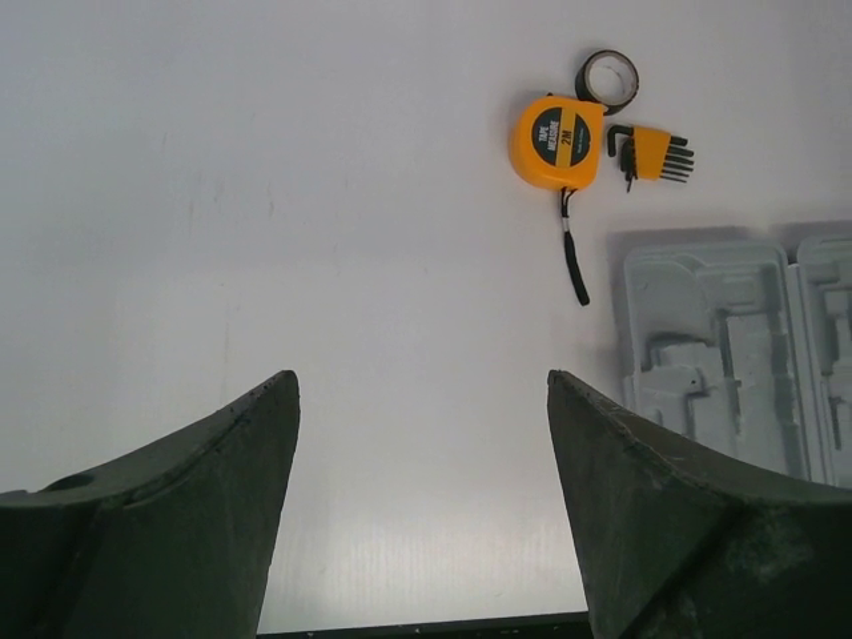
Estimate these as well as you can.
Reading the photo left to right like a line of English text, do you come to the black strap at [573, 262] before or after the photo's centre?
After
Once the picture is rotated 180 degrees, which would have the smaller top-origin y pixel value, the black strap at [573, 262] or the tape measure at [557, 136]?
The black strap
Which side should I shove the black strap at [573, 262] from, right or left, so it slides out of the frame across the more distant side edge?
Right
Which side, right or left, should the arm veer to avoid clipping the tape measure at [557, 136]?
Left
